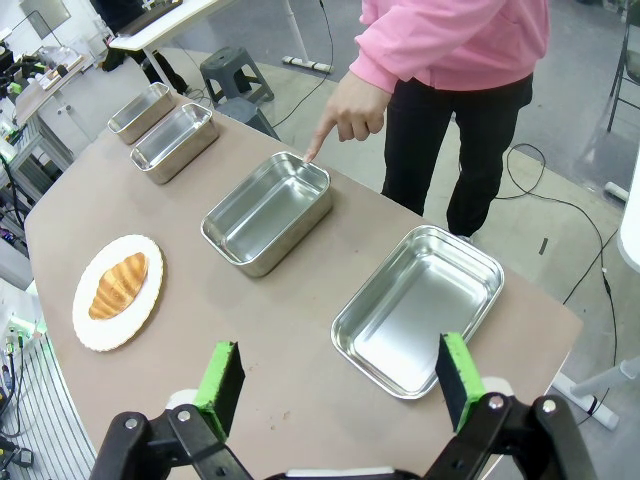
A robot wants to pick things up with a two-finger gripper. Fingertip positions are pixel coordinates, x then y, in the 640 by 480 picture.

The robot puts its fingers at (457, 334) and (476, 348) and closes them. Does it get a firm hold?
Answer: Yes

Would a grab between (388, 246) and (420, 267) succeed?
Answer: Yes

